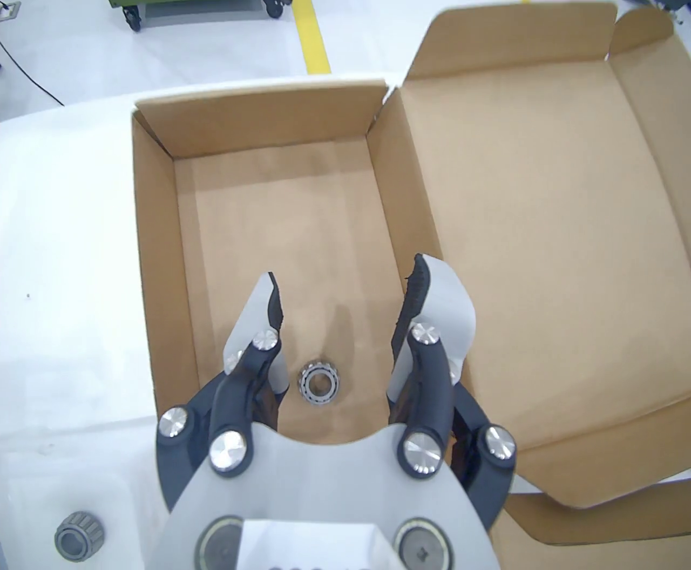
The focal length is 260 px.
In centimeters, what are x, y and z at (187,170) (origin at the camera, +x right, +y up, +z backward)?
(-14.2, 10.2, -24.4)

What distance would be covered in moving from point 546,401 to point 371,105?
0.278m

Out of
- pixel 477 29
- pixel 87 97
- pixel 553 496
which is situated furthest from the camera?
pixel 87 97

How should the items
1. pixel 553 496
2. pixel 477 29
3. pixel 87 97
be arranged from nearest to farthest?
pixel 553 496 → pixel 477 29 → pixel 87 97

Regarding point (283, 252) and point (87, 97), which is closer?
point (283, 252)

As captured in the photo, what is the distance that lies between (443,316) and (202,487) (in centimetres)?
8.4

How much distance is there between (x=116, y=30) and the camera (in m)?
0.899

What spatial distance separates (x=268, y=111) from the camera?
0.213 meters

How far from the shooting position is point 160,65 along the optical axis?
0.898 meters

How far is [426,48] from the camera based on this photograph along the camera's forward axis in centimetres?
18.4

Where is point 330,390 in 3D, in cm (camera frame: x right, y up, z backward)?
(-0.5, -9.5, -21.6)

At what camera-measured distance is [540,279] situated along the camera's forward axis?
18.4 cm

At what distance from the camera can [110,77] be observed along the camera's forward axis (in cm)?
86.4

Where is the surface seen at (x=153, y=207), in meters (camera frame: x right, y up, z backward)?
(-0.142, 0.054, -0.197)

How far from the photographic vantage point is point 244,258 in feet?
0.779

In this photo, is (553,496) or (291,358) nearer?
(553,496)

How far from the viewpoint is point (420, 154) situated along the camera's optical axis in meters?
0.200

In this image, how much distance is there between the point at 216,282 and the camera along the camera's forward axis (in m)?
0.232

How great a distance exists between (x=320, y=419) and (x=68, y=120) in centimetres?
39.2

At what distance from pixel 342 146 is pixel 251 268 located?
0.514 feet

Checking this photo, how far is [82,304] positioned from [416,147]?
1.041ft

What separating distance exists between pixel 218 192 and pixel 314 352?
17.5 centimetres
